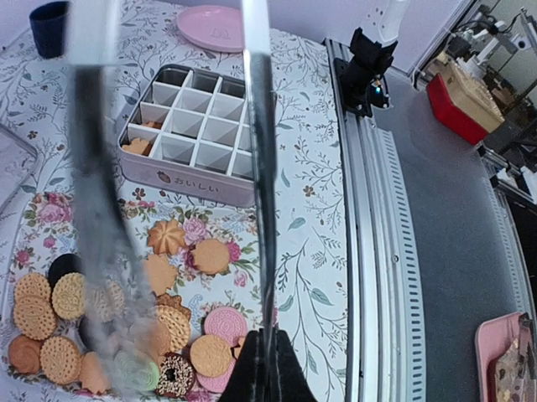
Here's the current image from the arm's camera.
Operator: Determine the axial distance between the fingertips and the flower-shaped orange cookie at (166, 236). [cm] Just the number.
Robot: 18.2
Operator: What's the camera depth reading for the tray at (200, 155), in cm? Just the number.
Robot: 32.8
Operator: Camera view: the flower-shaped orange cookie at (166, 236) left or right of the gripper?
Robot: left
Operator: Horizontal alignment with the tray at (200, 155) requires moving which way, left or right?
Robot: left
